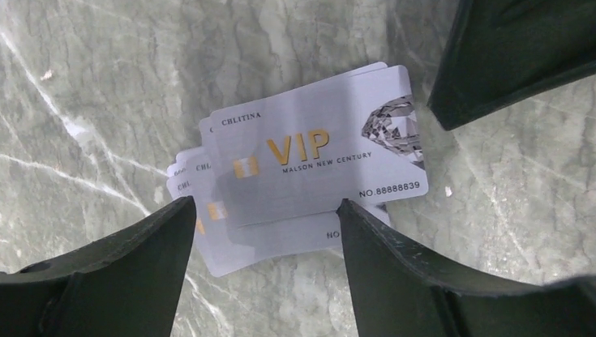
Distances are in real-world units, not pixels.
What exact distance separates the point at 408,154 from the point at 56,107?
6.90 inches

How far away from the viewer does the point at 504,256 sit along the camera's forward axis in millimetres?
155

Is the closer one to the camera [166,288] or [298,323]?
[166,288]

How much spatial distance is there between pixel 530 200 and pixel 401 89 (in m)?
0.071

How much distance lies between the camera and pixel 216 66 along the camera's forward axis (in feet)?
0.520

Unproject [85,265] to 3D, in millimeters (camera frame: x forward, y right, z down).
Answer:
(75, -47, 21)

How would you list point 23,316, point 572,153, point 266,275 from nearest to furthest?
point 23,316 → point 572,153 → point 266,275

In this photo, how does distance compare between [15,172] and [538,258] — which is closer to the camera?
[538,258]

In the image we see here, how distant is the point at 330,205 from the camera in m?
0.156

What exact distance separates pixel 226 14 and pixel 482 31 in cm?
10.4

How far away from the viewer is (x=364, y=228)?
0.112 m

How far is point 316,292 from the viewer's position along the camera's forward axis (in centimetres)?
17.1

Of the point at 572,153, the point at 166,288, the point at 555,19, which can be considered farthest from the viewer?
the point at 572,153

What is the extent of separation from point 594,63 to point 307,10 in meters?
0.100

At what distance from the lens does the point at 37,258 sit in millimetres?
193

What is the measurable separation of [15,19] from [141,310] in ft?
0.561

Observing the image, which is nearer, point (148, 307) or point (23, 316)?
point (23, 316)

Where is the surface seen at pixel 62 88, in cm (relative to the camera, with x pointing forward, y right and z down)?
(17.2, -12.1, -4.1)

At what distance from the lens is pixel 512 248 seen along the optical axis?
0.154 m

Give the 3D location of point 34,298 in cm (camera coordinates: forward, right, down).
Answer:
(5.2, -4.1, 2.0)

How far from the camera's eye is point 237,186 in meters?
0.161

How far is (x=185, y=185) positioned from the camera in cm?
16.5

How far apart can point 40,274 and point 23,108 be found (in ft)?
0.510
